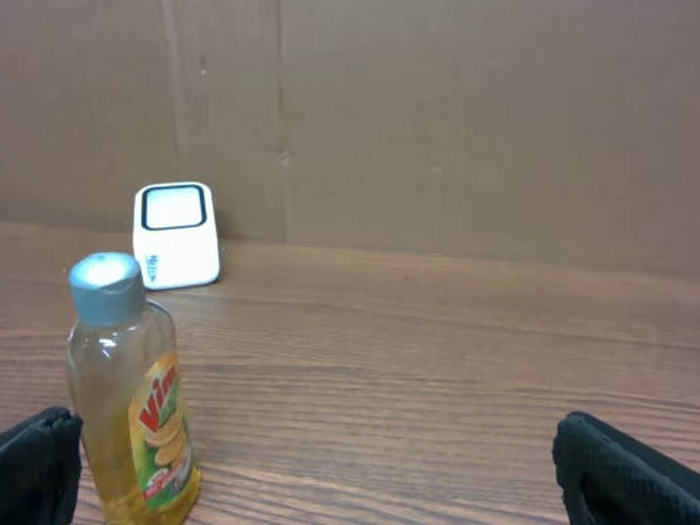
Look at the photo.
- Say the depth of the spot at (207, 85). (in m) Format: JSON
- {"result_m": 0.583}
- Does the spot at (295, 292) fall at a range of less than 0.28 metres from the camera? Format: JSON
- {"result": false}
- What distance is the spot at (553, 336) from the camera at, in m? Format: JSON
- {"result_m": 0.465}
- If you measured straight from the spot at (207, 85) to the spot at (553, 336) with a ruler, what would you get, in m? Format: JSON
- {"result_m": 0.490}
